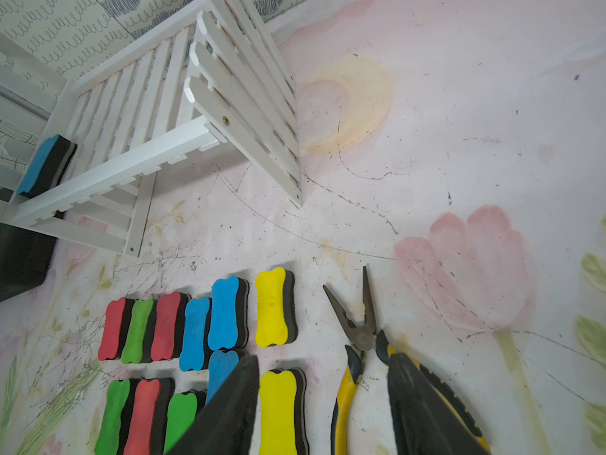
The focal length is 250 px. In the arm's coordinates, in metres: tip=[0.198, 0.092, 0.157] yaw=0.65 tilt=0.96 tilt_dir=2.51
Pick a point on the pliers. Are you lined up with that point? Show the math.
Pliers: pixel (360, 334)
Going straight down, the gripper lands at: (383, 360)
Error right in the image ≈ -0.018 m
Error up in the image ≈ 0.019 m
Image right, in the arm's axes = (cos(yaw), sin(yaw)) = (cos(0.65), sin(0.65)) = (0.796, 0.605)
Image up, in the arm's axes = (-sin(yaw), cos(yaw)) = (-0.605, 0.796)
Move = error right × image right + error up × image up = -0.018 × (0.796, 0.605) + 0.019 × (-0.605, 0.796) = (-0.026, 0.004) m
Goal = tip + move = (0.198, 0.092) + (-0.026, 0.004) = (0.172, 0.096) m
Distance to move = √((-0.026)² + 0.004²) = 0.026 m
Lined up (within 0.02 m)? 0.026 ≥ 0.02, so no
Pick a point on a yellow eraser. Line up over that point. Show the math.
Yellow eraser: pixel (275, 283)
Going straight down, the gripper lands at: (383, 360)
Error right in the image ≈ -0.104 m
Error up in the image ≈ 0.065 m
Image right, in the arm's axes = (cos(yaw), sin(yaw)) = (cos(0.65), sin(0.65)) = (0.796, 0.605)
Image up, in the arm's axes = (-sin(yaw), cos(yaw)) = (-0.605, 0.796)
Move = error right × image right + error up × image up = -0.104 × (0.796, 0.605) + 0.065 × (-0.605, 0.796) = (-0.122, -0.011) m
Goal = tip + move = (0.198, 0.092) + (-0.122, -0.011) = (0.076, 0.081) m
Distance to move = √((-0.122)² + (-0.011)²) = 0.122 m
Lined up to begin with (within 0.02 m)? 0.122 ≥ 0.02, so no
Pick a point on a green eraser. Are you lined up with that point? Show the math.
Green eraser: pixel (141, 332)
Going straight down, the gripper lands at: (383, 360)
Error right in the image ≈ -0.296 m
Error up in the image ≈ 0.024 m
Image right, in the arm's axes = (cos(yaw), sin(yaw)) = (cos(0.65), sin(0.65)) = (0.796, 0.605)
Image up, in the arm's axes = (-sin(yaw), cos(yaw)) = (-0.605, 0.796)
Move = error right × image right + error up × image up = -0.296 × (0.796, 0.605) + 0.024 × (-0.605, 0.796) = (-0.250, -0.160) m
Goal = tip + move = (0.198, 0.092) + (-0.250, -0.160) = (-0.052, -0.068) m
Distance to move = √((-0.250)² + (-0.160)²) = 0.297 m
Lined up (within 0.02 m)? 0.297 ≥ 0.02, so no
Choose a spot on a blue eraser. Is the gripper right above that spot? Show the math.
Blue eraser: pixel (227, 335)
Going straight down, the gripper lands at: (383, 360)
Error right in the image ≈ -0.160 m
Error up in the image ≈ 0.019 m
Image right, in the arm's axes = (cos(yaw), sin(yaw)) = (cos(0.65), sin(0.65)) = (0.796, 0.605)
Image up, in the arm's axes = (-sin(yaw), cos(yaw)) = (-0.605, 0.796)
Move = error right × image right + error up × image up = -0.160 × (0.796, 0.605) + 0.019 × (-0.605, 0.796) = (-0.139, -0.082) m
Goal = tip + move = (0.198, 0.092) + (-0.139, -0.082) = (0.059, 0.010) m
Distance to move = √((-0.139)² + (-0.082)²) = 0.161 m
Lined up (within 0.02 m)? 0.161 ≥ 0.02, so no
